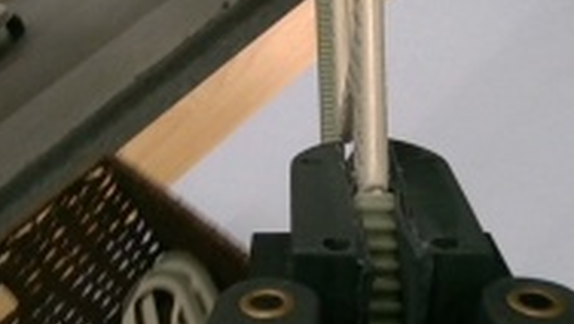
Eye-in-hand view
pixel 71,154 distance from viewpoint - 1.513 meters
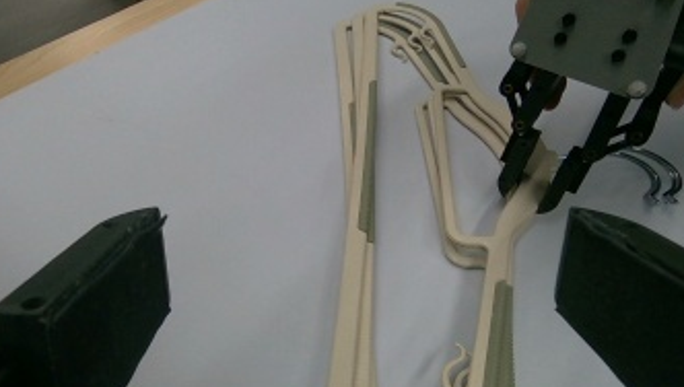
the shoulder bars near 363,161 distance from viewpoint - 0.309 meters
